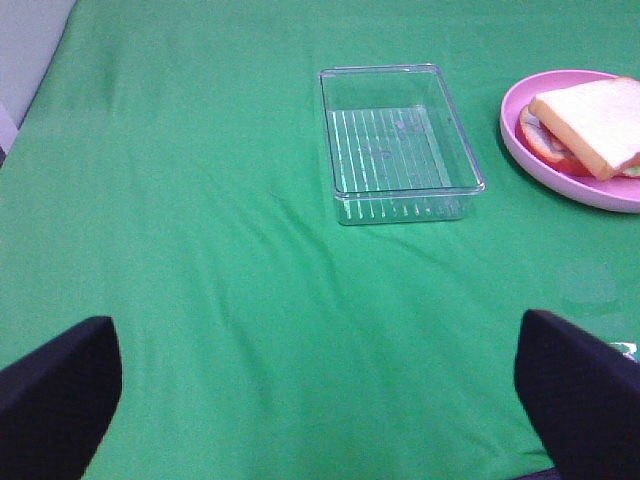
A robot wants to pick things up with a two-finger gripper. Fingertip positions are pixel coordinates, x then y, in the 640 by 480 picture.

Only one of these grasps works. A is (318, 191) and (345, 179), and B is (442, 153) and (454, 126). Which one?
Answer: A

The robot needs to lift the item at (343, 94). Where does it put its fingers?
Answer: [[427, 141], [470, 137]]

